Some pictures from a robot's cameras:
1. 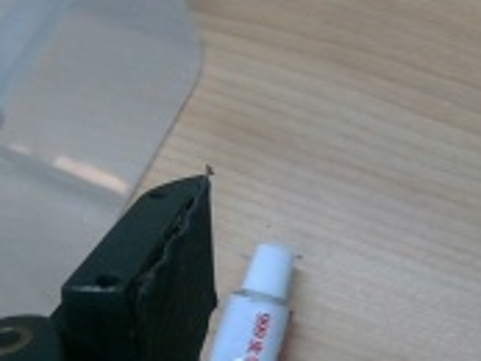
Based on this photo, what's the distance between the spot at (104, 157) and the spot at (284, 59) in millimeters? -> The distance is about 79 millimetres.
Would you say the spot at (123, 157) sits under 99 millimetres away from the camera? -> No.
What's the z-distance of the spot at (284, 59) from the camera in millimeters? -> Depth: 241 millimetres.
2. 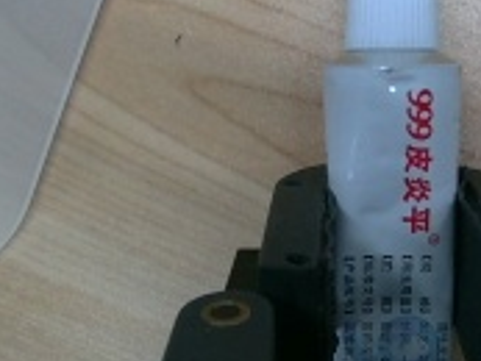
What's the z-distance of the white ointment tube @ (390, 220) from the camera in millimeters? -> Somewhere near 79 millimetres.
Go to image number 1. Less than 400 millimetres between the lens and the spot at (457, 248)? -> Yes.
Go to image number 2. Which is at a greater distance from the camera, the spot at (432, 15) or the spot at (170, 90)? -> The spot at (170, 90) lies farther out.
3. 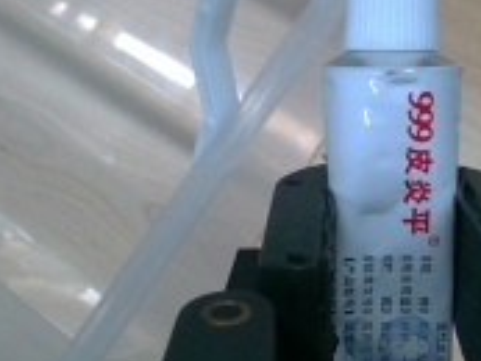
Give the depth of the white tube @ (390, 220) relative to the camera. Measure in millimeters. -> The white tube @ (390, 220) sits about 87 millimetres away.
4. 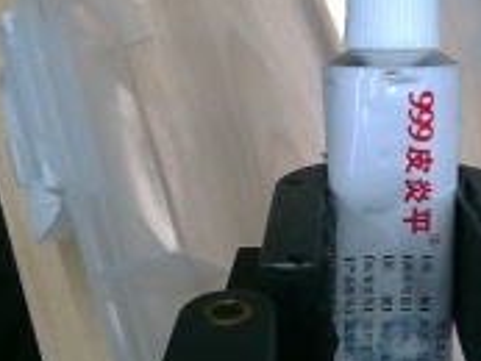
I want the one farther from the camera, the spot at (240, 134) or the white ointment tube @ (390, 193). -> The spot at (240, 134), it's more distant.
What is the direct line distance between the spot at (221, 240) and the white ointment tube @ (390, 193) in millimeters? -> Around 196 millimetres.
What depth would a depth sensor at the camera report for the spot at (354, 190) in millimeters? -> Depth: 89 millimetres.
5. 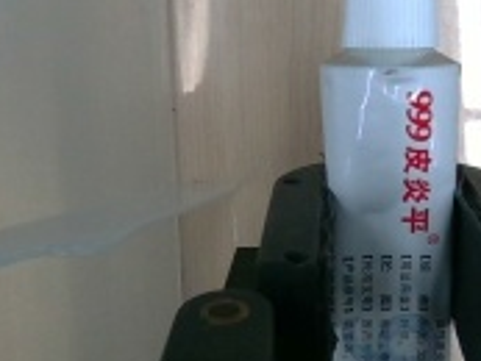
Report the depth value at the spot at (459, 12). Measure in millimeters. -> About 148 millimetres from the camera.
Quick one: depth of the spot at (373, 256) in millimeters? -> It's 89 millimetres away.
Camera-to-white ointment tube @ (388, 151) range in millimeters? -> About 85 millimetres from the camera.
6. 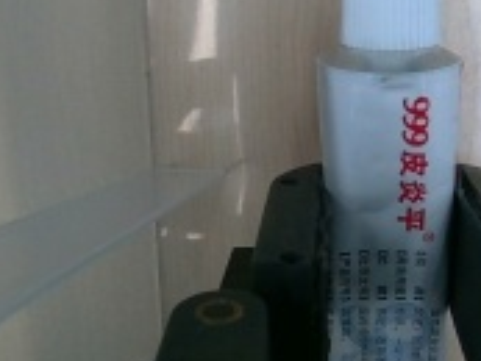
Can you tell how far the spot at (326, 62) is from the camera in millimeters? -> The camera is 86 millimetres from the spot at (326, 62).
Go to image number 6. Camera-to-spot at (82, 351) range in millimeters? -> Close to 143 millimetres.
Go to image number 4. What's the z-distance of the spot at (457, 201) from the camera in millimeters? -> Depth: 90 millimetres.
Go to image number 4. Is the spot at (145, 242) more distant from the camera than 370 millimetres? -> No.
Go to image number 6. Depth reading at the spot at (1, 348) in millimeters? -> Somewhere near 146 millimetres.
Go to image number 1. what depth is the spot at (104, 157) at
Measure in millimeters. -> The depth is 237 millimetres.
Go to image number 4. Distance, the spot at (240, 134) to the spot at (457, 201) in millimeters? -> Straight line: 201 millimetres.
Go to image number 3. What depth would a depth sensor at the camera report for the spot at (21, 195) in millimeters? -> I'd say 277 millimetres.
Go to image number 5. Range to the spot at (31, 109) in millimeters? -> 167 millimetres, roughly.
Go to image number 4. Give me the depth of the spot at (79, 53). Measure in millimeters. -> It's 306 millimetres away.
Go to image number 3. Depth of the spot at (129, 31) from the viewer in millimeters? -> Looks like 284 millimetres.
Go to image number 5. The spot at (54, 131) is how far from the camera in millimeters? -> 167 millimetres, roughly.
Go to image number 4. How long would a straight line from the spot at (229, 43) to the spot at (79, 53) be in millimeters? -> Approximately 72 millimetres.
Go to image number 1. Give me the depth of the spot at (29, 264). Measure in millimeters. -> I'd estimate 226 millimetres.
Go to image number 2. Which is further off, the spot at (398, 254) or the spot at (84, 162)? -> The spot at (84, 162) is the farther one.
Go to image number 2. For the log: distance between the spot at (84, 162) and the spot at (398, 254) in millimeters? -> That's roughly 68 millimetres.
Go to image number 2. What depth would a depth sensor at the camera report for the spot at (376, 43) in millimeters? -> Estimated at 79 millimetres.
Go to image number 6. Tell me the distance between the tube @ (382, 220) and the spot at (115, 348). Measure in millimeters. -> About 80 millimetres.
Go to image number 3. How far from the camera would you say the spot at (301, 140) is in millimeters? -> Its depth is about 254 millimetres.
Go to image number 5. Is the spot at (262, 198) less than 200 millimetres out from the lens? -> Yes.
